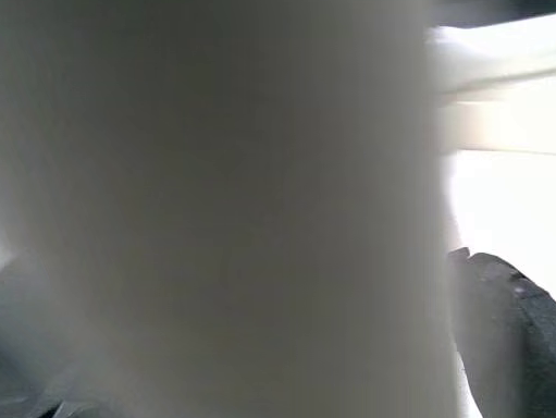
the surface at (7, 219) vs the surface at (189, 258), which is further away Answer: The surface at (7, 219)
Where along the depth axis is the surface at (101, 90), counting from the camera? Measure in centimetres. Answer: Approx. 4.0 cm
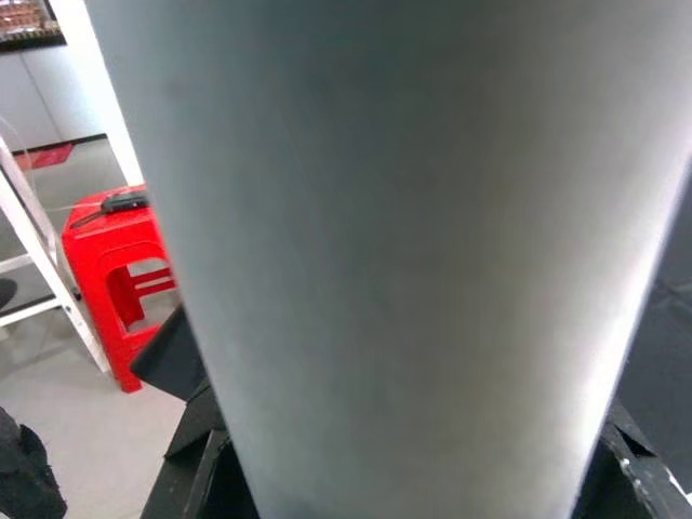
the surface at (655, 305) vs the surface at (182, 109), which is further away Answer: The surface at (655, 305)
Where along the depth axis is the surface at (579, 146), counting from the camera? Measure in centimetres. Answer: Approx. 3.4 cm
